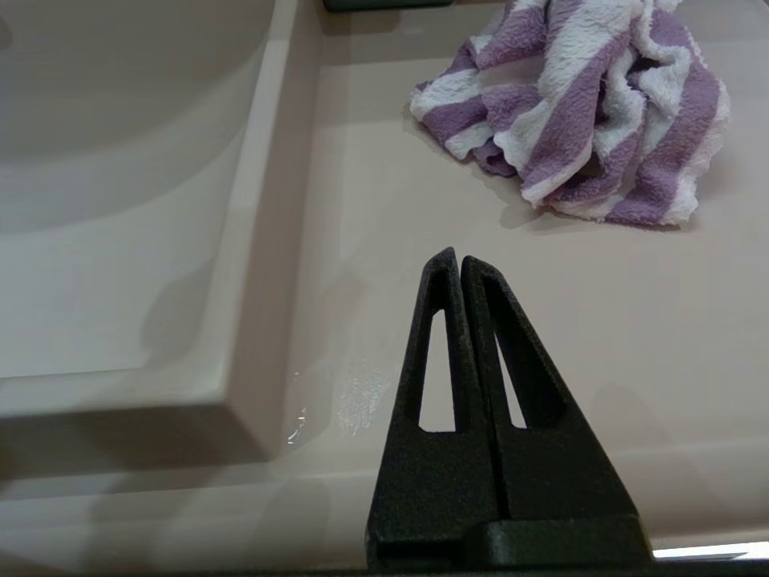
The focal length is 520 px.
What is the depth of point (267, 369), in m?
0.22
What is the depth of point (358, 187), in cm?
30.4
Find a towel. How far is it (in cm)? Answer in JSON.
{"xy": [579, 98], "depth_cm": 23.8}
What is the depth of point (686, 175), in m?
0.27
